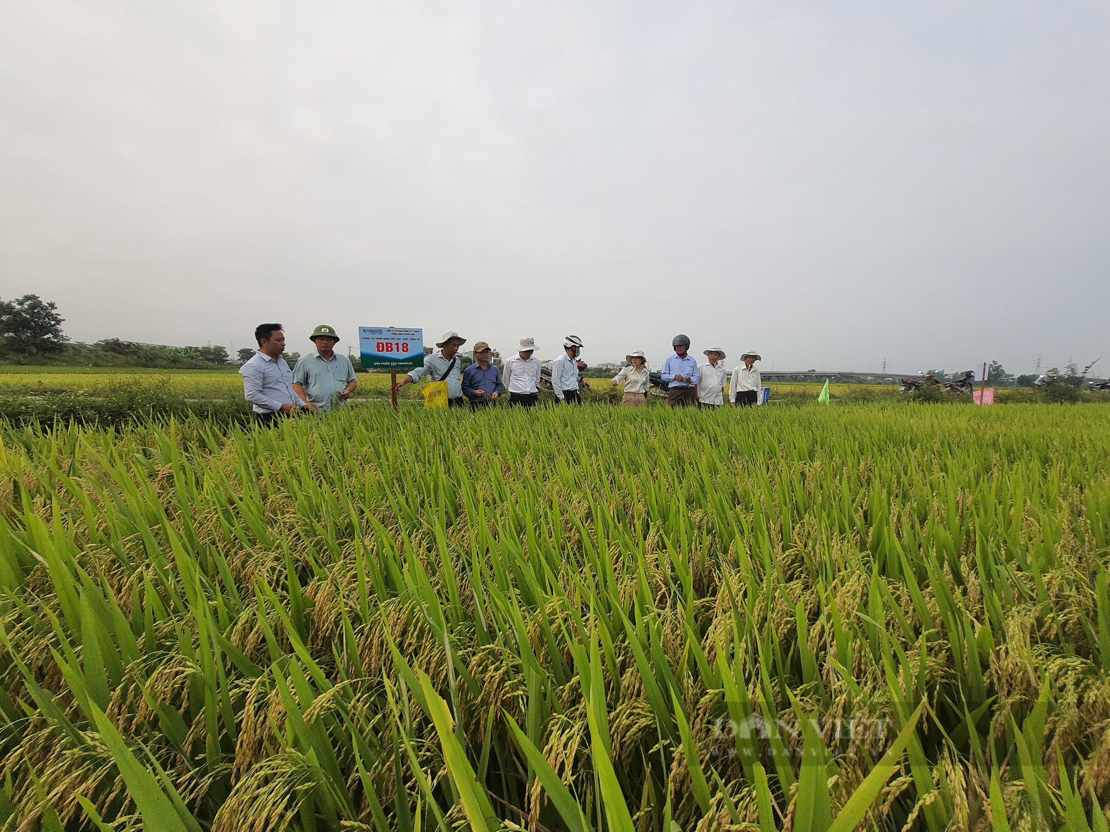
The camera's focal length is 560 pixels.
how wide would u say the man in blue striped shirt at pixel (270,378) is
a. 0.43 meters b. 0.78 meters
Answer: a. 0.43 meters
